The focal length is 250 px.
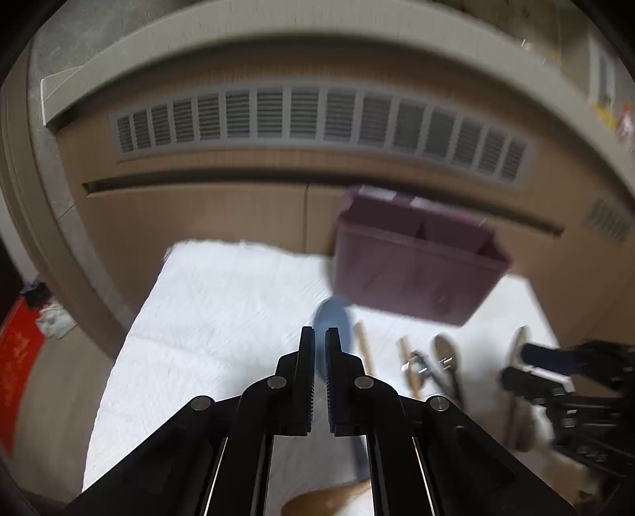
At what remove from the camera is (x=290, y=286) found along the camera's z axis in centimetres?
28.4

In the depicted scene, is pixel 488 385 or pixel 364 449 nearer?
pixel 364 449

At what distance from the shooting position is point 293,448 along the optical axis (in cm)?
14.8

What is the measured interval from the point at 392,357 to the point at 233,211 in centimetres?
25.7

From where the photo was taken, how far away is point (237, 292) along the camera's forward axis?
270 mm

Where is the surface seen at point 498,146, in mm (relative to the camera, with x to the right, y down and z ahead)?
(210, -133, 205)

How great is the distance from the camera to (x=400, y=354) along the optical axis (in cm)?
22.1

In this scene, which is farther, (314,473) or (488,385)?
(488,385)

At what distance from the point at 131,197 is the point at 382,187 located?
0.366 m

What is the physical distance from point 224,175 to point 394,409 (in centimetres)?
29.5

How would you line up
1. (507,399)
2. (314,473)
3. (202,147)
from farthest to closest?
(202,147), (507,399), (314,473)

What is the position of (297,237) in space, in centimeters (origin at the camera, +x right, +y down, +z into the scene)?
(-2.6, -2.6, 31.8)

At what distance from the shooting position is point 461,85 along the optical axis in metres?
0.174

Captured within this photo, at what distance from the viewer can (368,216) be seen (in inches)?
10.48

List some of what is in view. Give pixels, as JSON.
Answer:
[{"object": "blue spoon", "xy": [337, 322]}]

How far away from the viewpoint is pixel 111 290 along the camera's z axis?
0.438 metres

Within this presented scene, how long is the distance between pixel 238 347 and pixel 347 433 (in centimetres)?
17.8

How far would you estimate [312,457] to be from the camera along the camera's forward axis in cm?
14.3
